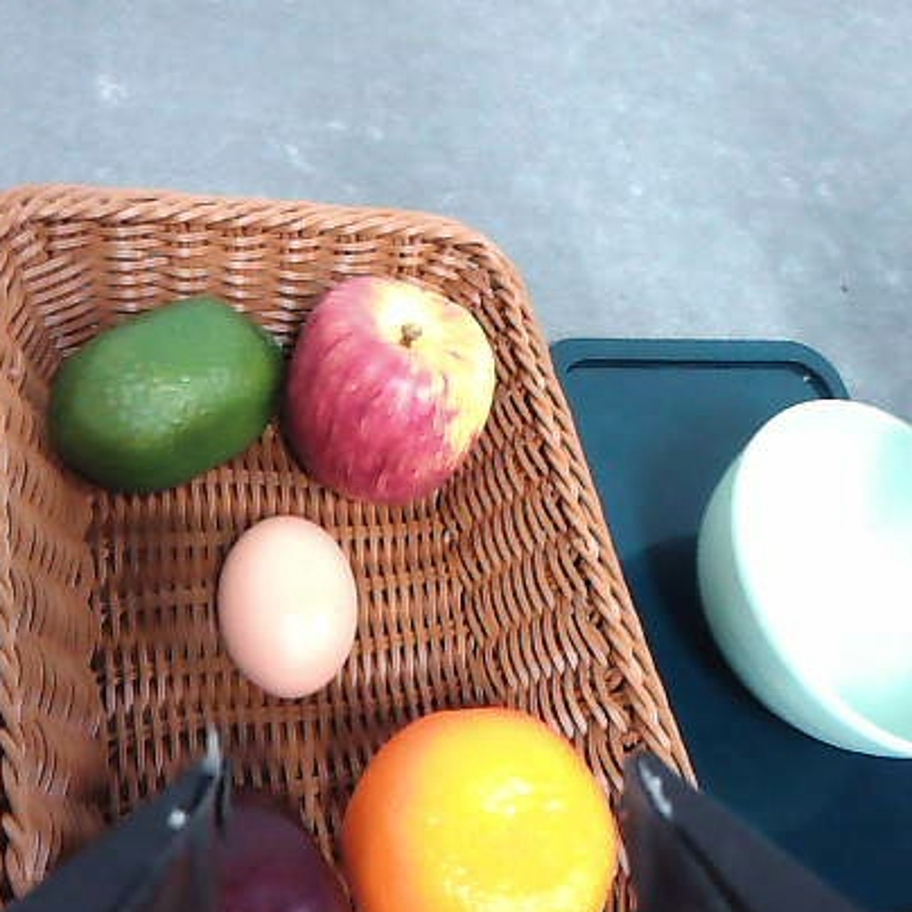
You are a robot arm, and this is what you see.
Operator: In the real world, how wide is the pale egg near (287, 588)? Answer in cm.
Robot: Around 4.3 centimetres
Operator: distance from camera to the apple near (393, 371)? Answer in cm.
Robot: Around 32.7 centimetres
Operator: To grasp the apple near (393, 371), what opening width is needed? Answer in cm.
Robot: Around 6.8 centimetres
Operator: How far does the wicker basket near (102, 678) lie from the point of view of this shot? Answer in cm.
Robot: Around 32.5 centimetres
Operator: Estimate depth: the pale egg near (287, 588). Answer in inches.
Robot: Around 12.5 inches
